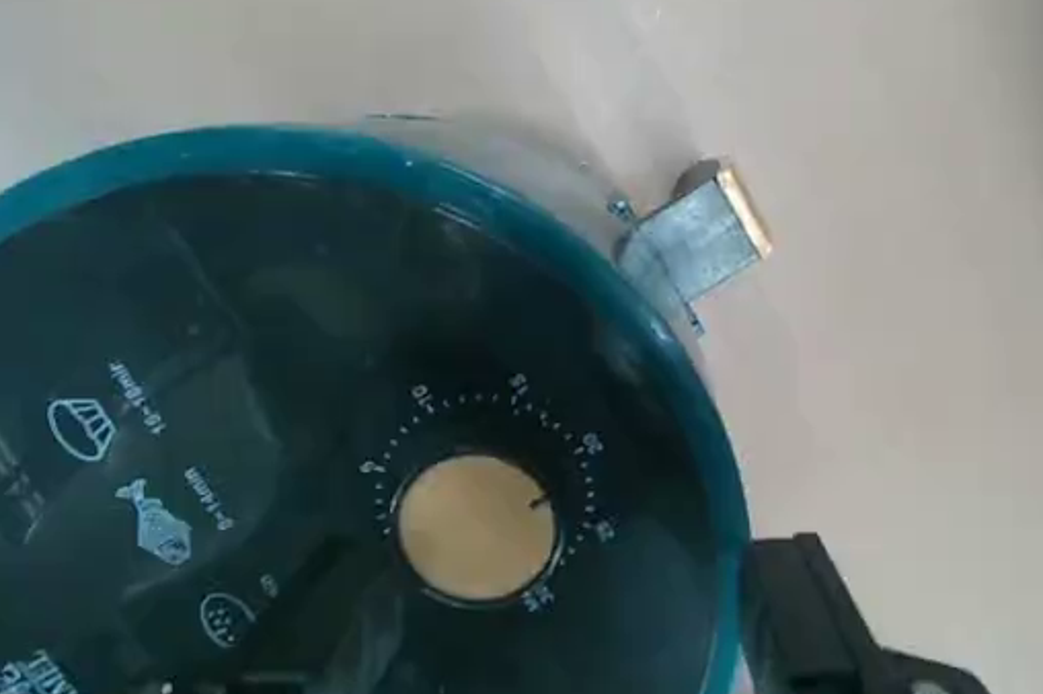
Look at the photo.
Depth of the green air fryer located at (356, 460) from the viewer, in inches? 6.7 inches
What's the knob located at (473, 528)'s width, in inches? 1.2 inches
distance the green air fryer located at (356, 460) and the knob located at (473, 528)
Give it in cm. 3.4 centimetres
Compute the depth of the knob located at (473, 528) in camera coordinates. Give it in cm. 15.4 centimetres
